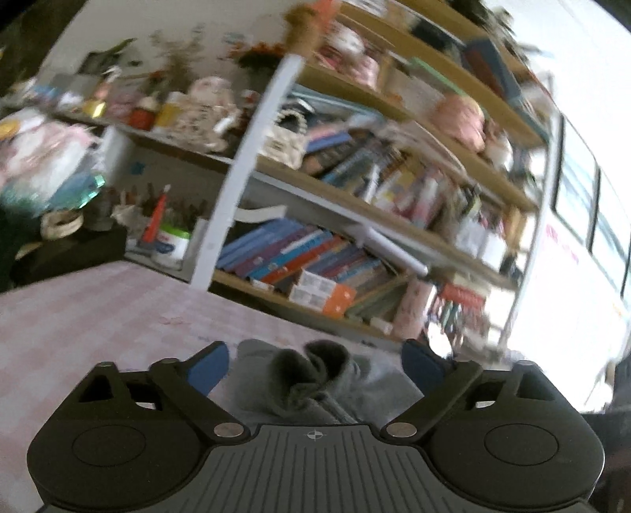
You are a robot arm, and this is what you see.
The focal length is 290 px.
[request] What distance separates the point at (128, 474) from the camera? In inches, please.
[reply] 1.5 inches.
[request] Do you have the bookshelf in sight? Yes or no?
[reply] Yes.
